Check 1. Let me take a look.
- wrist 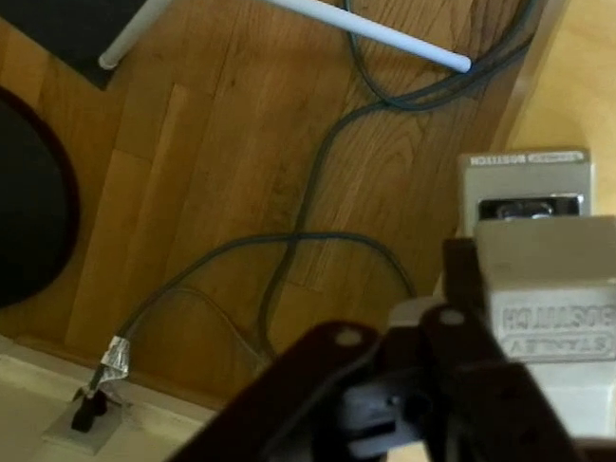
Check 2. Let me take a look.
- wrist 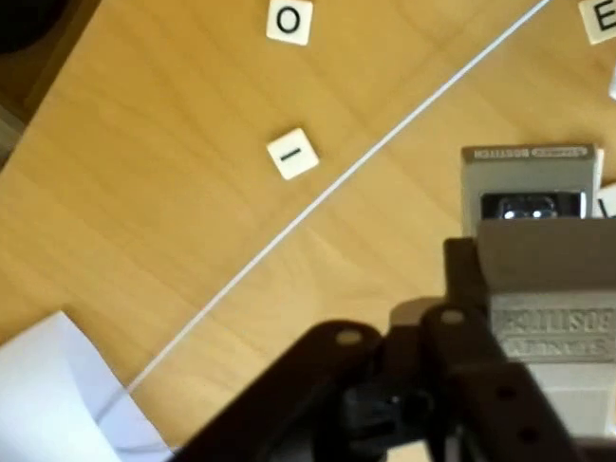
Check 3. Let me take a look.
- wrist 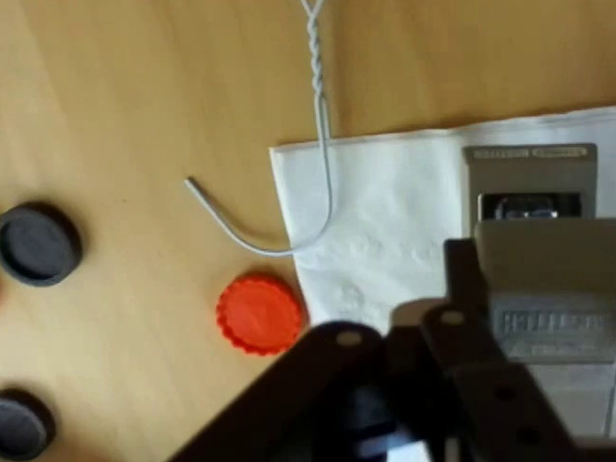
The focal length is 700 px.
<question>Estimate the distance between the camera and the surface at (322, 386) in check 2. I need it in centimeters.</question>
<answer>10.8 cm</answer>
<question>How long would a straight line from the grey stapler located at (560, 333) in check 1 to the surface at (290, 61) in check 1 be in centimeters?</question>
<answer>84.1 cm</answer>
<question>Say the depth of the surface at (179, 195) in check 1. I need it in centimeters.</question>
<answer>103.2 cm</answer>
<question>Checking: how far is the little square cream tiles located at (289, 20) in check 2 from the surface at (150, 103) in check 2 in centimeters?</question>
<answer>8.2 cm</answer>
